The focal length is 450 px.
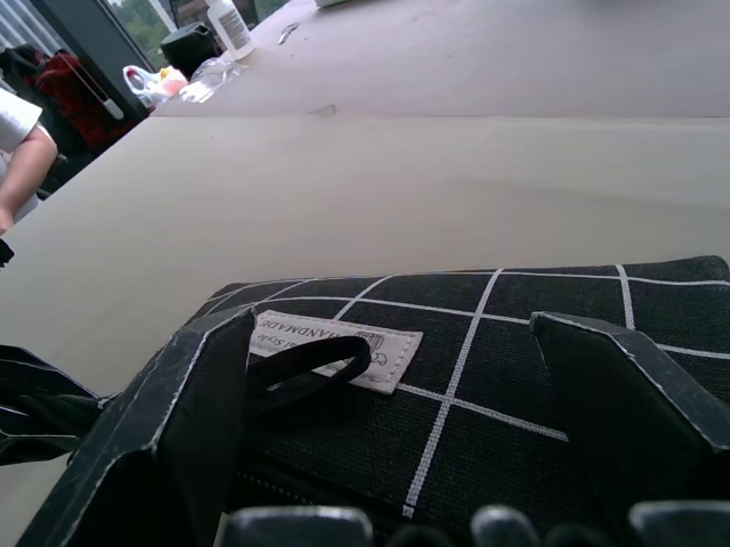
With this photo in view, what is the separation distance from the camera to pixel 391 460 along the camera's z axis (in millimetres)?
98

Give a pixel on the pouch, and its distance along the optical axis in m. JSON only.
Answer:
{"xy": [502, 377], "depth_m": 0.105}

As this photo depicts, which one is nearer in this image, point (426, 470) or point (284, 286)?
point (426, 470)

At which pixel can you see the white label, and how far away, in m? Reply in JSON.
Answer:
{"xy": [394, 351], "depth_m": 0.121}

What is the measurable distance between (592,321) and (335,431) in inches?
2.45

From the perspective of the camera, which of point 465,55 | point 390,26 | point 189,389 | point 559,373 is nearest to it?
point 189,389

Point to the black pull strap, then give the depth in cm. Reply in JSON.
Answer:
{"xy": [306, 369], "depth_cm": 12.2}

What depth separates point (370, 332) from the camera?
131mm

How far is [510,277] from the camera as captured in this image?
14.0 cm

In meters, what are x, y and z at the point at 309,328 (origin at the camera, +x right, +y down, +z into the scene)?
(-0.016, 0.018, 0.143)

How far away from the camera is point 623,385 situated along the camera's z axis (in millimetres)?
71

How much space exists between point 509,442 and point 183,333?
0.069m

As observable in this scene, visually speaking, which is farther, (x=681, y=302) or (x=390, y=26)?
(x=390, y=26)

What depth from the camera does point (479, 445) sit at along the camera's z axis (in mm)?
95

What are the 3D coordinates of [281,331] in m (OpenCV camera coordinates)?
(-0.025, 0.019, 0.147)

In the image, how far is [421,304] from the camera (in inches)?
5.45

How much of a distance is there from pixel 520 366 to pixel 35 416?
156mm

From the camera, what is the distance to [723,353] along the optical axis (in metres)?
0.096

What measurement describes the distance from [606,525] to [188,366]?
0.073 metres

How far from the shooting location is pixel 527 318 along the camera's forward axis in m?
0.119
